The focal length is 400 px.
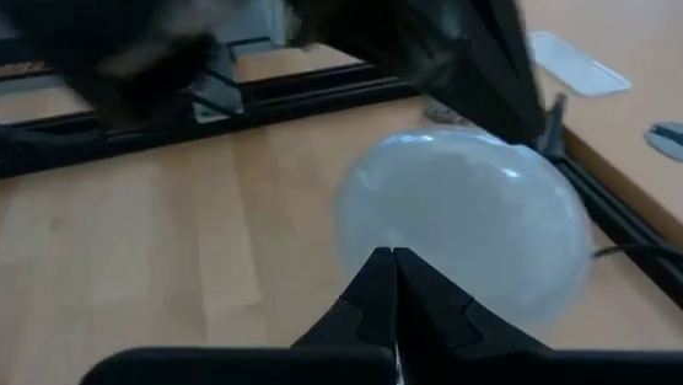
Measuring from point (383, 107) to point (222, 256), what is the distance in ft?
0.90

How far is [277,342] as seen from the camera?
11.38 inches

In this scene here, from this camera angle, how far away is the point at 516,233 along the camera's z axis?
138 millimetres

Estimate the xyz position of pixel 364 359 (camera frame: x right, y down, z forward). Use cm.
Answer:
(0.2, 1.5, 3.5)

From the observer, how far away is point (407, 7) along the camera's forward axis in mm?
117

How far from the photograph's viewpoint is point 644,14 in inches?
28.11

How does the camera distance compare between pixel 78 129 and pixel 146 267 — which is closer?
pixel 146 267

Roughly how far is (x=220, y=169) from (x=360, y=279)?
1.226ft

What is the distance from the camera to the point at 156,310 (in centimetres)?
31.1

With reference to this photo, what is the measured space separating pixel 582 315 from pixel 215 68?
480 mm

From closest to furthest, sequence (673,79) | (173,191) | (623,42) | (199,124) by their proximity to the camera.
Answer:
(173,191) < (199,124) < (673,79) < (623,42)

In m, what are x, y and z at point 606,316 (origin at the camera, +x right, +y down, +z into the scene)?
(0.198, 0.093, 0.292)

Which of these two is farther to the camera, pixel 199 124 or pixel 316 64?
pixel 316 64

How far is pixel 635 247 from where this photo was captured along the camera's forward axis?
1.063 ft

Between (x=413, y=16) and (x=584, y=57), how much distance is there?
1.987ft

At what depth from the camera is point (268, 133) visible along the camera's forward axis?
47.1 centimetres

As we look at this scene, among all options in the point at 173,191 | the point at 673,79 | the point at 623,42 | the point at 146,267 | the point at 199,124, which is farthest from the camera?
the point at 623,42

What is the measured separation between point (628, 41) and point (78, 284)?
0.81m

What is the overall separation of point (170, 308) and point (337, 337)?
293 mm

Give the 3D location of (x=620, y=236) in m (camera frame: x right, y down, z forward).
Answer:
(0.242, 0.038, 0.337)

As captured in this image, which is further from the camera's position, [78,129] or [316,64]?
[316,64]

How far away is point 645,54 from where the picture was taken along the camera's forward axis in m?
0.60

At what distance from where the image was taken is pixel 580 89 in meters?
0.52
